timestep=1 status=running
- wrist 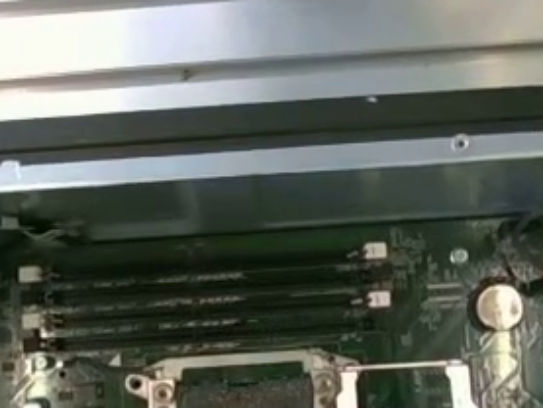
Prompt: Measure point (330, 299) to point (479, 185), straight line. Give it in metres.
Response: It's about 0.090 meters.

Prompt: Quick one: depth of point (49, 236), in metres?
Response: Around 0.327 meters.

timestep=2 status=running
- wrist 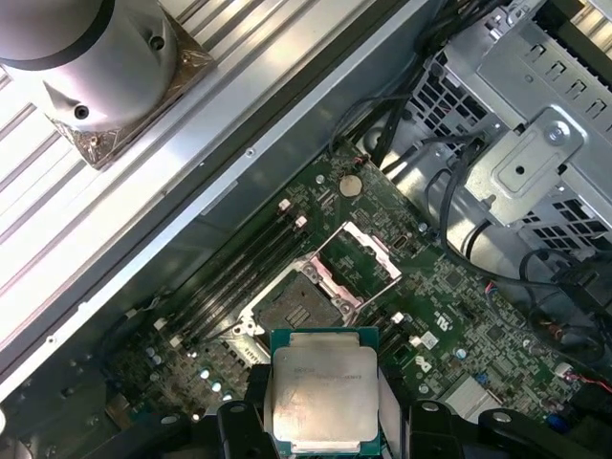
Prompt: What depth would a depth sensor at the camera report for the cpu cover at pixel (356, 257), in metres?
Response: The depth is 0.337 meters.

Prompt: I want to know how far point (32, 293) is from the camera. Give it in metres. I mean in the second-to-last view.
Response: About 0.322 meters.

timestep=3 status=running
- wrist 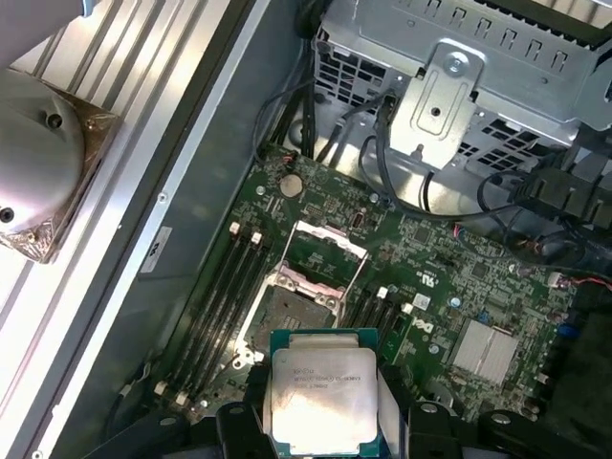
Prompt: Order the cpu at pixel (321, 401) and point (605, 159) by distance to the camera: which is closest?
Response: The cpu at pixel (321, 401) is nearer.

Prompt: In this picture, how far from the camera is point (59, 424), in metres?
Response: It's about 0.182 meters away.

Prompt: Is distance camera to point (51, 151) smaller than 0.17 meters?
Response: no

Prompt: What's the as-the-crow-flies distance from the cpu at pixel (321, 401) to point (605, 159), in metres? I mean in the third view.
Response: Roughly 0.253 meters.

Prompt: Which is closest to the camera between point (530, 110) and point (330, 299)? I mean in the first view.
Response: Point (530, 110).

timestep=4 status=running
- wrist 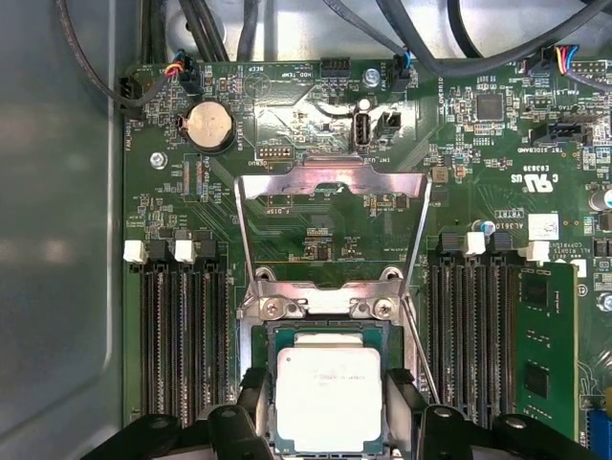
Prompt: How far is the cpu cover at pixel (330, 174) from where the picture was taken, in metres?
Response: About 0.165 meters from the camera.

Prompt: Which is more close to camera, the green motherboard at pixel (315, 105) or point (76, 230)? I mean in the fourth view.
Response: Going with point (76, 230).

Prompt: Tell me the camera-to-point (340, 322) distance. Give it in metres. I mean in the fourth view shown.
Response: I'd estimate 0.160 meters.

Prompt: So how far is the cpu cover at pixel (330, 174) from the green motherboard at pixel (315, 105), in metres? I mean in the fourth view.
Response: About 0.032 meters, straight-line.

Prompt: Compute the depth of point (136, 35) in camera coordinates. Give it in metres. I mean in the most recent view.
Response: Its depth is about 0.181 meters.

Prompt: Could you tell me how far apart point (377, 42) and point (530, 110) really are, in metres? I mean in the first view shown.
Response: Best guess: 0.192 meters.

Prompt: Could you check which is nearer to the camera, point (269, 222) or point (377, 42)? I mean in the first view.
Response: Should be point (269, 222).

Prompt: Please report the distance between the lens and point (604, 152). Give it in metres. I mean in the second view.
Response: Its depth is about 0.257 meters.

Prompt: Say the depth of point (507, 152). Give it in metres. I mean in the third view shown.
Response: 0.305 meters or so.

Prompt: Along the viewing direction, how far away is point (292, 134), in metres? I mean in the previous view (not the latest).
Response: Its depth is about 0.357 meters.

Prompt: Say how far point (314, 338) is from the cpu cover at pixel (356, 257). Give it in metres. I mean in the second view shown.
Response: Close to 0.184 meters.

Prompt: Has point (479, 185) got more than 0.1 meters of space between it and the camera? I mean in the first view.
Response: yes

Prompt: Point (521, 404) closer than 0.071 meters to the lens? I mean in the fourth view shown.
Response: no

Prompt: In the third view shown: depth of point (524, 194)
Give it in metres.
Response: Point (524, 194) sits about 0.268 meters away.

